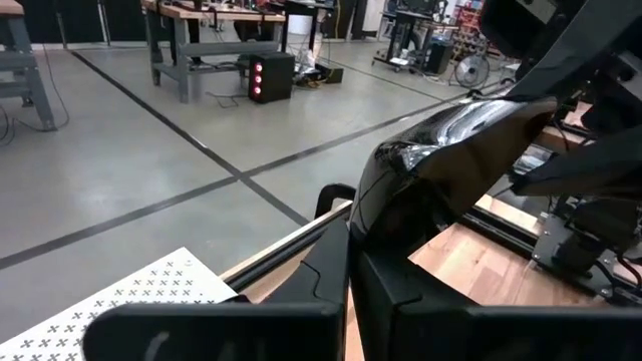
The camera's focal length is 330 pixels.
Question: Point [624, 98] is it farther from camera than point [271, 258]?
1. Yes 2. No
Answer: 2

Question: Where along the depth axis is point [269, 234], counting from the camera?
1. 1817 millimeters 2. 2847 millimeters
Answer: 1

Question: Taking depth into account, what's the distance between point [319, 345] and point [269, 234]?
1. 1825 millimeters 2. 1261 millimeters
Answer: 1

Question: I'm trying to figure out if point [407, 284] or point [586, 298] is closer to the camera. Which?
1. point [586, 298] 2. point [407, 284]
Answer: 2

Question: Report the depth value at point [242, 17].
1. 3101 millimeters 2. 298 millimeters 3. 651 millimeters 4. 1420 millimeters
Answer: 1

